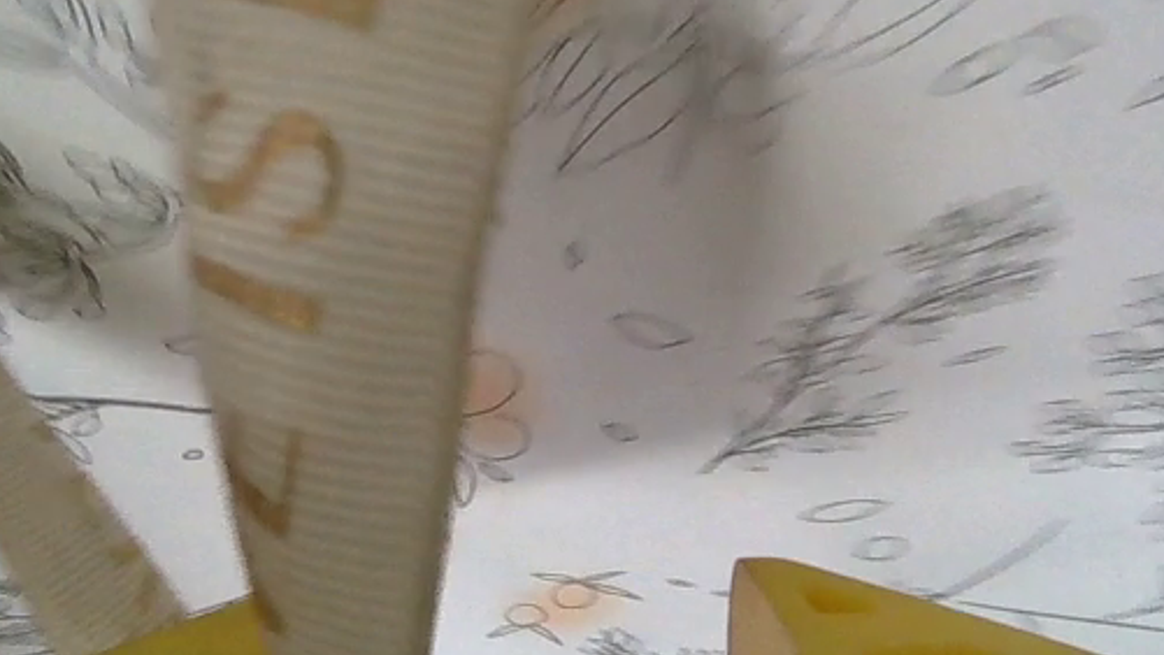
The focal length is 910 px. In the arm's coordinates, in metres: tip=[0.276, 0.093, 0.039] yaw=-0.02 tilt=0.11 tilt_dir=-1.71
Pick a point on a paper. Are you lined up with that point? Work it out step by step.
Paper: pixel (888, 282)
Going straight down, the gripper lands at: (562, 402)
Error right in the picture ~ 0.040 m
Error up in the picture ~ 0.018 m
Picture right, in the arm's axes = (cos(yaw), sin(yaw)) = (cos(-0.02), sin(-0.02)) = (1.000, -0.020)
Picture up, in the arm's axes = (-sin(yaw), cos(yaw)) = (0.020, 1.000)
Move = error right * picture right + error up * picture up = 0.040 * (1.000, -0.020) + 0.018 * (0.020, 1.000) = (0.040, 0.017) m
Goal = tip + move = (0.276, 0.093) + (0.040, 0.017) = (0.316, 0.110) m
Distance to move = sqrt(0.040**2 + 0.017**2) = 0.043 m
Lined up (within 0.02 m)? 0.043 >= 0.02, so no
